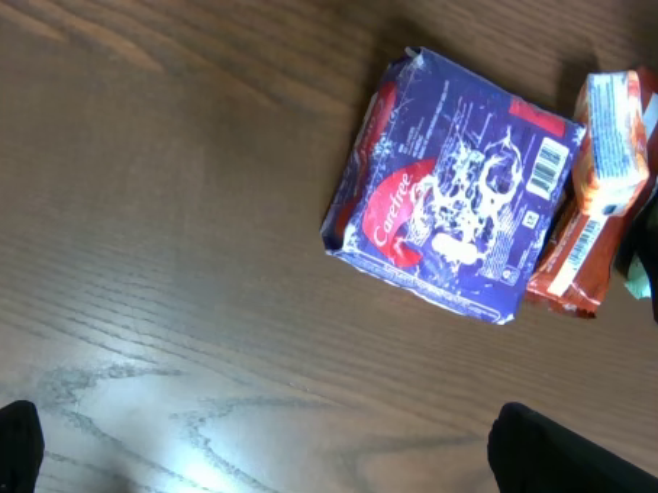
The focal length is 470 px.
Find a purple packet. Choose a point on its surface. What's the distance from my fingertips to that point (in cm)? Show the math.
Where the fingertips would meet: at (260, 428), depth: about 9.5 cm
Purple packet: at (442, 209), depth: about 25.7 cm
Ahead = object depth - fingertip depth = 25.7 - 9.5 = 16.2 cm
Right of the fingertips: about 9.8 cm
Down from the fingertips: about -6.2 cm
Total distance = sqrt(ahead^2 + right^2 + down^2) = sqrt(16.2^2 + 9.8^2 + (-6.2)^2) = 19.9 cm
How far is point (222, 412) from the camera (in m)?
0.319
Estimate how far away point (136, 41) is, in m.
0.286
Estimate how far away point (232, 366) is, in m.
0.316
